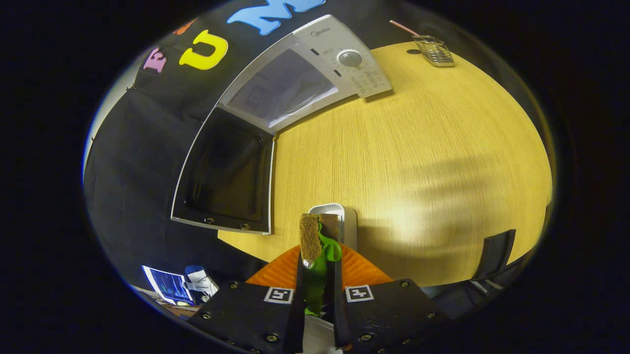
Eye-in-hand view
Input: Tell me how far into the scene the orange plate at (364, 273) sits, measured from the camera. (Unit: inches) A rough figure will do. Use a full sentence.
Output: The orange plate at (364, 273) has a depth from the camera of 3 inches.
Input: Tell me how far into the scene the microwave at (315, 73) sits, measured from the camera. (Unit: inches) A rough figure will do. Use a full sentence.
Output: The microwave at (315, 73) has a depth from the camera of 11 inches.
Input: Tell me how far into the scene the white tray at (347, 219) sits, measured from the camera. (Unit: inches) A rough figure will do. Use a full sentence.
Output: The white tray at (347, 219) has a depth from the camera of 9 inches.
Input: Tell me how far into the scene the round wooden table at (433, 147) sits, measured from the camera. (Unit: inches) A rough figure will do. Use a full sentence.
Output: The round wooden table at (433, 147) has a depth from the camera of 8 inches.
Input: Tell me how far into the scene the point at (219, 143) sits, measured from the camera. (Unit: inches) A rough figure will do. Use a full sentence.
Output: The point at (219, 143) has a depth from the camera of 13 inches.
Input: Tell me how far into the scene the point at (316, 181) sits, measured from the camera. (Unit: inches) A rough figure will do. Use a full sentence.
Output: The point at (316, 181) has a depth from the camera of 14 inches.
